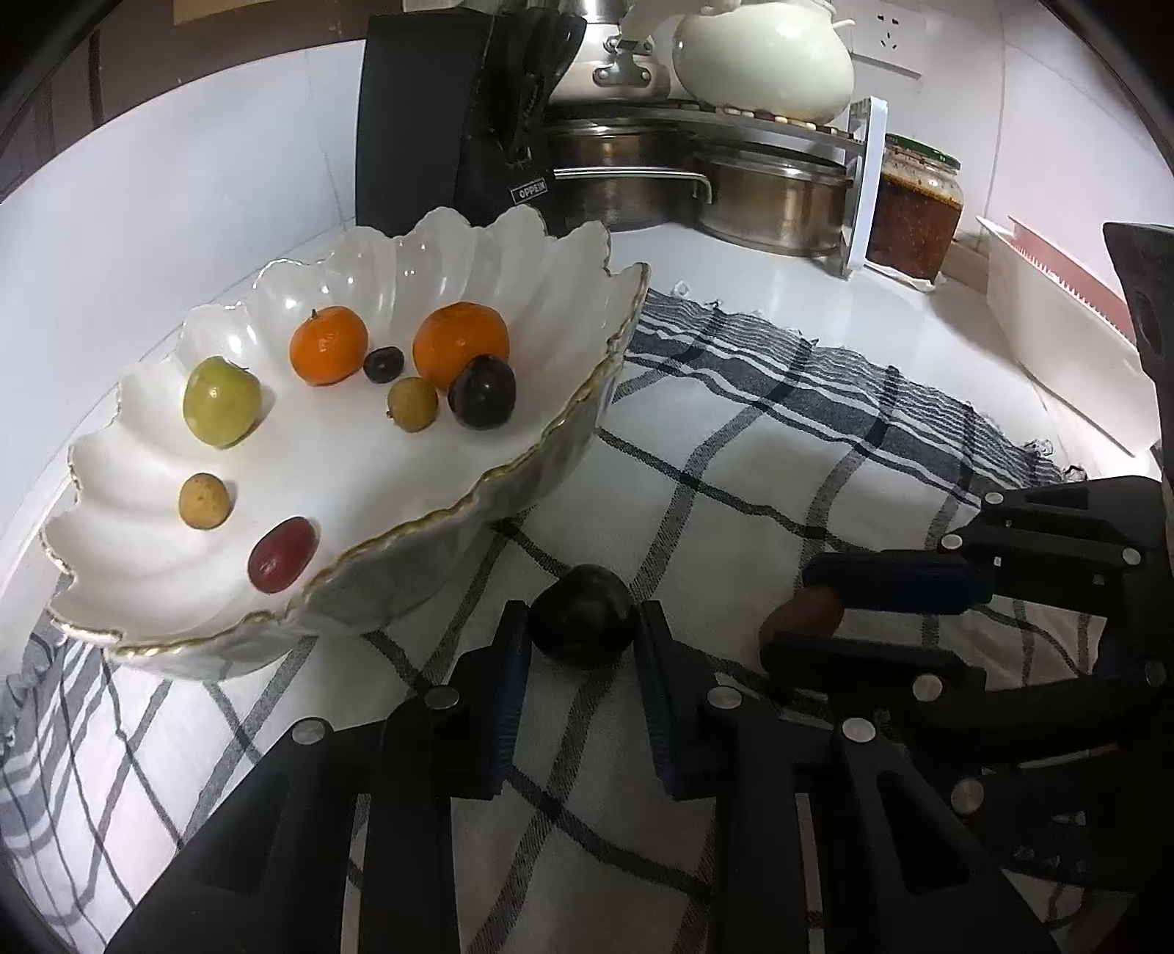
**Question:** If a person has spotted the dark plum at <582, 613>, is looking rightward in the picture the right advice for finding the jar at <916, 213>? Answer in JSON.
**Answer:** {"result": "yes"}

**Question:** Judging sizes from this photo as if everything were the same distance away, would you overestimate or underestimate the size of the dark plum at <582, 613> relative to the black knife block at <456, 124>? Answer in JSON.
**Answer:** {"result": "overestimate"}

**Question:** To reach the dark plum at <582, 613> starting at the oval brown fruit at <803, 613>, which would be the wrong way to move in the image, left or right? Answer in JSON.
**Answer:** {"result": "right"}

**Question:** Which fits the blank to make this true, closer to or farther from: 'the dark plum at <582, 613> is ___ the camera than the black knife block at <456, 124>'? Answer in JSON.
**Answer:** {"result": "closer to"}

**Question:** If this photo were turned upside down, which would then appear lower in it: the jar at <916, 213> or the dark plum at <582, 613>? Answer in JSON.
**Answer:** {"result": "the jar"}

